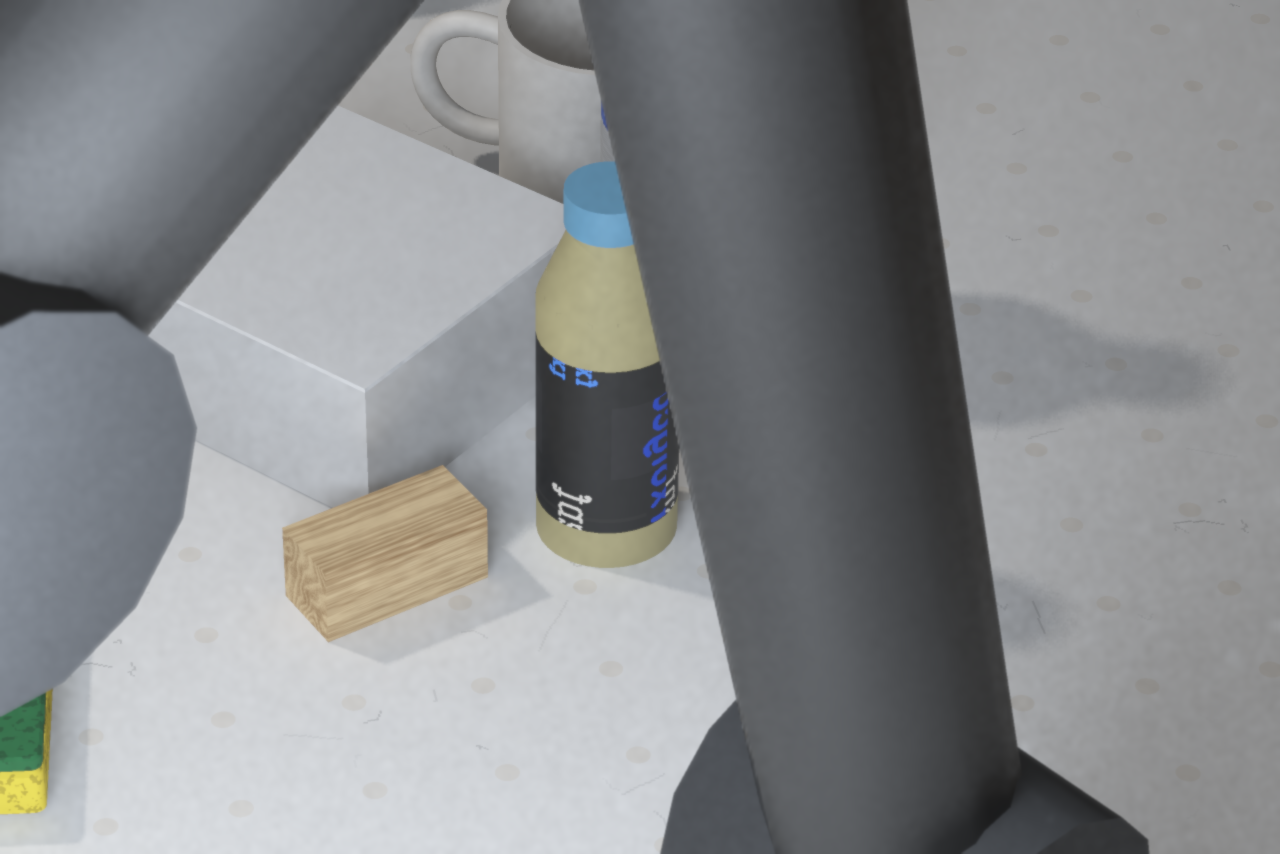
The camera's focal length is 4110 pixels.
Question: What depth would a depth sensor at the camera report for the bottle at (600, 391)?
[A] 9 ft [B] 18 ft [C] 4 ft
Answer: [C] 4 ft

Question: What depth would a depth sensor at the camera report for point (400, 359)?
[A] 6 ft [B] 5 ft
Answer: [B] 5 ft

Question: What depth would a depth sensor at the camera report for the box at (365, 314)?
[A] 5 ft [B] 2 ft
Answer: [A] 5 ft

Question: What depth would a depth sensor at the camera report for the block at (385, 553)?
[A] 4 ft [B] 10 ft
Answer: [A] 4 ft

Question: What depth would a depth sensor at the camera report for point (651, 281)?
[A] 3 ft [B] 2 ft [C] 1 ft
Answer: [A] 3 ft

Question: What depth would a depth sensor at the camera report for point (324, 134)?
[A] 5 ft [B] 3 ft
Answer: [A] 5 ft

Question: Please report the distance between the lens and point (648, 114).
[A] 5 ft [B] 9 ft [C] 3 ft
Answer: [C] 3 ft

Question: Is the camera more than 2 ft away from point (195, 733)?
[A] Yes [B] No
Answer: [A] Yes

